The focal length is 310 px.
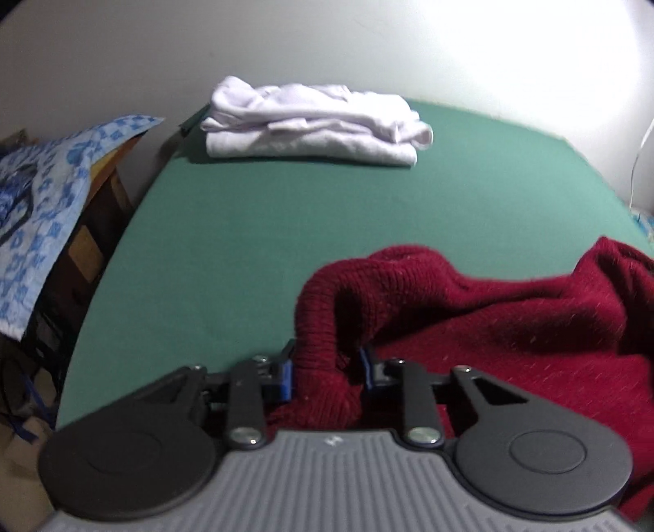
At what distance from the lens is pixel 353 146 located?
12.09 inches

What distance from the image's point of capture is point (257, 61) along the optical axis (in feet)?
1.477

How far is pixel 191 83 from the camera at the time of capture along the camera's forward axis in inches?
18.08

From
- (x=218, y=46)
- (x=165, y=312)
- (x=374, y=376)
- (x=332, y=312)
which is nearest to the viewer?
(x=374, y=376)

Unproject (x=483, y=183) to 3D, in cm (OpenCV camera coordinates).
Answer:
(18.2, -11.0, 33.3)

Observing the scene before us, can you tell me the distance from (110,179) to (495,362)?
637 mm

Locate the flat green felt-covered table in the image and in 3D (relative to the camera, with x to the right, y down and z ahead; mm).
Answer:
(254, 228), at (-67, -36, 241)

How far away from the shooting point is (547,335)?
0.147 m

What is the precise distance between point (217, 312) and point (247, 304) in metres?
0.021

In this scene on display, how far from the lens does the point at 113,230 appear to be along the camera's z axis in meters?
0.467

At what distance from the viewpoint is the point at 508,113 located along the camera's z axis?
1.744 feet

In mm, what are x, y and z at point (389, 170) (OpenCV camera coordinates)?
(59, -112, 320)

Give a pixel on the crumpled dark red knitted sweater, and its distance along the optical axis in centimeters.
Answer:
(510, 327), 15.1 centimeters

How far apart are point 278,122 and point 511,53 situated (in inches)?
20.76

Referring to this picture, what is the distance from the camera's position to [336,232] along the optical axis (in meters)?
0.248

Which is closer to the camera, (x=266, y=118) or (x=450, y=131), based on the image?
(x=266, y=118)

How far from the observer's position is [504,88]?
19.16 inches

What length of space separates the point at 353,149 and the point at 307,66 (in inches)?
11.92

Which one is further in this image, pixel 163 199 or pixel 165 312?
pixel 163 199
